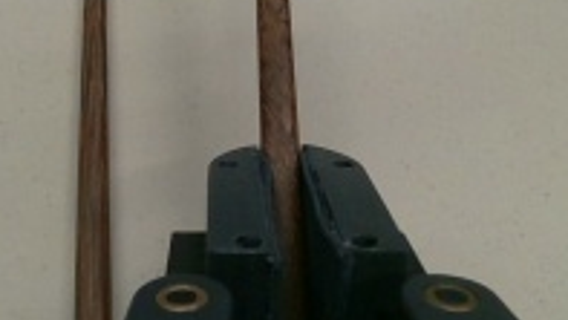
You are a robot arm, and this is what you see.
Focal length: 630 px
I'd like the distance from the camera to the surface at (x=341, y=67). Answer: 15.3 cm
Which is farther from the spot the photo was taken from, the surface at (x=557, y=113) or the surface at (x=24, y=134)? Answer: The surface at (x=557, y=113)
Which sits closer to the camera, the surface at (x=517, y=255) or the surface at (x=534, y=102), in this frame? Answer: The surface at (x=517, y=255)
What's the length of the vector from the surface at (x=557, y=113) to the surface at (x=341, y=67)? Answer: 5.2 cm
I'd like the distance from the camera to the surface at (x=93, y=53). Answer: 14.2 cm
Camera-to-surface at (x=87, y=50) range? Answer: 14.2 cm
